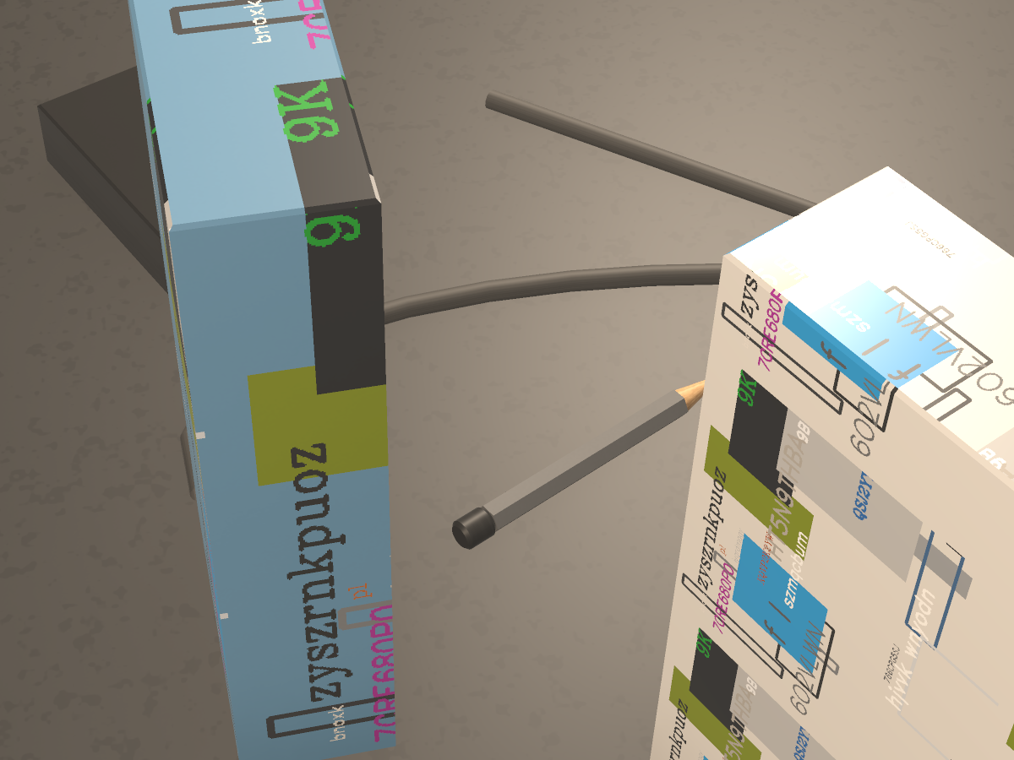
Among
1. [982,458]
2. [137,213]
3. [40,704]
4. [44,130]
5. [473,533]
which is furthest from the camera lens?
[44,130]

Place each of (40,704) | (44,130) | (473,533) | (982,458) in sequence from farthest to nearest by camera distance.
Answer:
(44,130) → (473,533) → (40,704) → (982,458)

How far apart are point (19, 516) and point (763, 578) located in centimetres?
22.0

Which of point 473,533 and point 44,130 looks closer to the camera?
point 473,533

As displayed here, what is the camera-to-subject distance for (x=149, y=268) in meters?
0.573

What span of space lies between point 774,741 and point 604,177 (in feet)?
0.815

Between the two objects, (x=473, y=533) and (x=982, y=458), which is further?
(x=473, y=533)

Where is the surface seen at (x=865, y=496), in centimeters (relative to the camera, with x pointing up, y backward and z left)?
(-2.0, -34.1, -6.3)

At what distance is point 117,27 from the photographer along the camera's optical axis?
659mm

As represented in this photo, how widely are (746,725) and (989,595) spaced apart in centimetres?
10.2

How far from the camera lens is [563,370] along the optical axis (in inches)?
21.75

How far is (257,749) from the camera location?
451mm

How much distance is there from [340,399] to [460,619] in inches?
5.22

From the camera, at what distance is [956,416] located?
1.040 ft

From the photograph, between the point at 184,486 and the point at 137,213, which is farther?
the point at 137,213

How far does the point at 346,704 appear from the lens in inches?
17.57

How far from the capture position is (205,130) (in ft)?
1.152

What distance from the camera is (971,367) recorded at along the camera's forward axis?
32.5 cm

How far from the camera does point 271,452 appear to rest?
1.244 ft

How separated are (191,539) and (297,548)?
0.112 meters

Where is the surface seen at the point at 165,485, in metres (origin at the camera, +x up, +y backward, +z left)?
(-0.028, -0.519, 0.091)

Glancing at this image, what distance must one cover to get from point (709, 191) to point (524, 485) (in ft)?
0.467

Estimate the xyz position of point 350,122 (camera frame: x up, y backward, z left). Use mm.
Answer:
(47, -354, 29)
